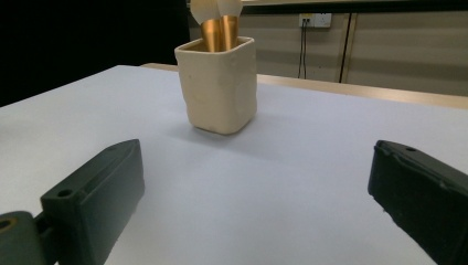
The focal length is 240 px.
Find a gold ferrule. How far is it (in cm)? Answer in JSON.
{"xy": [212, 38], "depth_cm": 31.0}
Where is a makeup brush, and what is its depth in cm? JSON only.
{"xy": [209, 13], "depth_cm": 30.6}
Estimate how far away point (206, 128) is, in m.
0.322
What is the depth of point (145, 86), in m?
0.499
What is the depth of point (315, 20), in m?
1.324
